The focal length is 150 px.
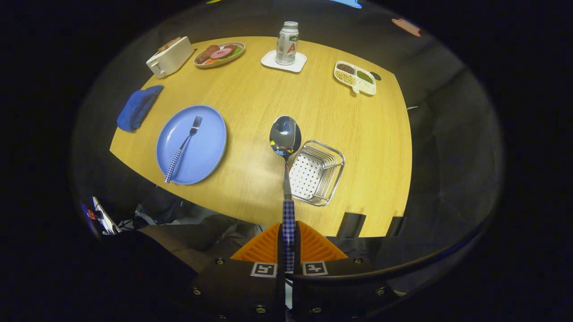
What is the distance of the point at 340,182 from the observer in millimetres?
318

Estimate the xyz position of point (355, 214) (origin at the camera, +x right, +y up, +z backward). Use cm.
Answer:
(14.7, -12.4, -29.5)

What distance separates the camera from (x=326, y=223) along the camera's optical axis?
11.85 inches

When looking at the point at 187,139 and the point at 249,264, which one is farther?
the point at 187,139

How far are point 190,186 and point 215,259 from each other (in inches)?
11.68

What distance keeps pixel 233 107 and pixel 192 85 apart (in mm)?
216

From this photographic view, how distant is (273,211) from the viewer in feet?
0.98

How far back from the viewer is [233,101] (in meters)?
0.33

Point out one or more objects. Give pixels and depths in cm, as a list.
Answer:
- spoon (285,138): 17.7 cm
- blue plate (211,147): 29.6 cm
- table (268,103): 33.5 cm

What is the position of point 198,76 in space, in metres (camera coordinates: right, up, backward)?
(-0.311, 0.354, -0.329)

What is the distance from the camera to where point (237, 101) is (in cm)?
32.7

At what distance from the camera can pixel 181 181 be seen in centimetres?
26.8

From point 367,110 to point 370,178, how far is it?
226 mm

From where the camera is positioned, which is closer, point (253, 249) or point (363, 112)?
point (253, 249)

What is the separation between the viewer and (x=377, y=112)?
0.36 meters

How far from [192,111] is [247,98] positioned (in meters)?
0.15

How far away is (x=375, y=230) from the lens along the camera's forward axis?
0.30 meters

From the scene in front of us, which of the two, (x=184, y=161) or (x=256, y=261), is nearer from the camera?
(x=256, y=261)
